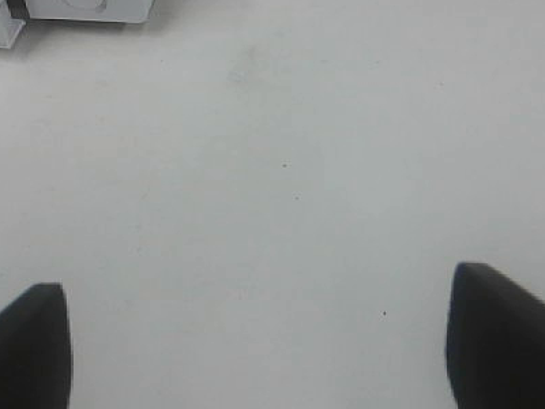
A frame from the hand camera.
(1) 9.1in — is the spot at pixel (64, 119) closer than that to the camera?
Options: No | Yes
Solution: No
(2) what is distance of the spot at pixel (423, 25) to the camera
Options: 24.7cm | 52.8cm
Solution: 52.8cm
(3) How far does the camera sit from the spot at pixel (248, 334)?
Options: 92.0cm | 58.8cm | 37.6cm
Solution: 37.6cm
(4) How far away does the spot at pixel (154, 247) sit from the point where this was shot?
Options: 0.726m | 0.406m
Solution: 0.406m
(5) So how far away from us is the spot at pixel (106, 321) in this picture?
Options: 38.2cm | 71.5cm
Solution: 38.2cm
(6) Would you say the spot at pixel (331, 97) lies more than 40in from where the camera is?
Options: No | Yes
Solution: No
